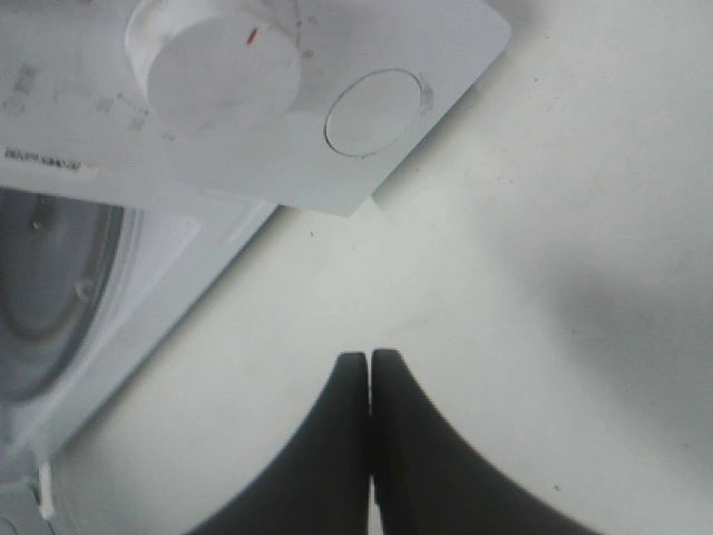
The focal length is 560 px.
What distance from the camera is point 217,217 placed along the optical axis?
191 mm

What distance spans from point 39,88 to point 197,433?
204 millimetres

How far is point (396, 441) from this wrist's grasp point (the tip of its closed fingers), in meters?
0.037

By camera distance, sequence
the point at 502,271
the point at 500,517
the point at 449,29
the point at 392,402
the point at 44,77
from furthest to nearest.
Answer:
the point at 502,271 → the point at 449,29 → the point at 44,77 → the point at 392,402 → the point at 500,517

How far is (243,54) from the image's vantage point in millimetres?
123

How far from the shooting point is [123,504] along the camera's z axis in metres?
0.319

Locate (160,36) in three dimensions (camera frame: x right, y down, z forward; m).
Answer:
(-0.041, -0.044, 0.118)

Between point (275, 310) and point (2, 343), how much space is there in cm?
17.4

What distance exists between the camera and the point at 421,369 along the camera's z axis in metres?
0.207

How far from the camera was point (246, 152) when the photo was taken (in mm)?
169

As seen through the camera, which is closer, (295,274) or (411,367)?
(411,367)

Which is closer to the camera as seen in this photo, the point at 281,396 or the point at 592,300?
the point at 592,300

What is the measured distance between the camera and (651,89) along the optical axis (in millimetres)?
172

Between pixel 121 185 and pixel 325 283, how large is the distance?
0.347 ft

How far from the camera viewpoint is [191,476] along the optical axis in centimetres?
28.2

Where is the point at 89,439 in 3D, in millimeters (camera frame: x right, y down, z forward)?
(-169, 122, 356)

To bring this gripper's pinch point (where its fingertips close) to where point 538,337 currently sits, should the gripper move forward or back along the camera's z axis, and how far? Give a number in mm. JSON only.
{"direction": "forward", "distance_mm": 61}

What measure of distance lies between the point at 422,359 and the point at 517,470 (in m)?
0.049

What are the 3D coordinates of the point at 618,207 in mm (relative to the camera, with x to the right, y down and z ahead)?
(80, -12, 172)

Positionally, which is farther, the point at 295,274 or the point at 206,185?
the point at 295,274

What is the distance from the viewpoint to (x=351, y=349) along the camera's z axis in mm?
230

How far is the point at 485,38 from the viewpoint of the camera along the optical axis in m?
0.173

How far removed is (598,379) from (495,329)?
0.036 meters

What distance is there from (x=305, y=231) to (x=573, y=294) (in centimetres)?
12.7

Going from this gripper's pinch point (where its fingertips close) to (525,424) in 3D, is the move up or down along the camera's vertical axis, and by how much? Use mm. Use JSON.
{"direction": "down", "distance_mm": 25}

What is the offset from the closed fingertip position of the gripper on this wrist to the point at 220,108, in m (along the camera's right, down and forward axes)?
(-0.032, -0.064, 0.011)

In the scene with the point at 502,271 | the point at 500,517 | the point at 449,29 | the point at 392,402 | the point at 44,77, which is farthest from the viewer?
the point at 502,271
